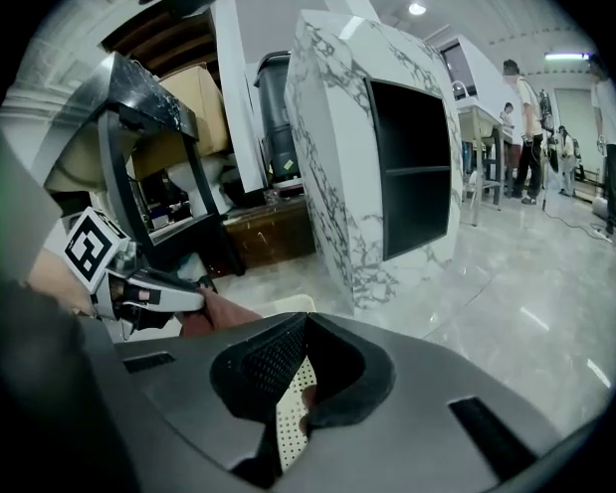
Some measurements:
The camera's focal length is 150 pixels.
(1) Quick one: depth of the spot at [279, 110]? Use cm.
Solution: Around 74.5cm.
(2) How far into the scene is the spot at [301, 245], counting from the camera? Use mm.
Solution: It's roughly 809mm from the lens.
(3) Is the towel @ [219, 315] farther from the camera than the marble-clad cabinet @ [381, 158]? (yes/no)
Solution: No.
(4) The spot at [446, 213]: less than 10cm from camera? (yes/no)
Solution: No.
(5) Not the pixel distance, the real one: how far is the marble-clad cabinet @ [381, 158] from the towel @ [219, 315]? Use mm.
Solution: Roughly 391mm in a straight line.
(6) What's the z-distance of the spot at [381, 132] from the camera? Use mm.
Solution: That's 238mm.
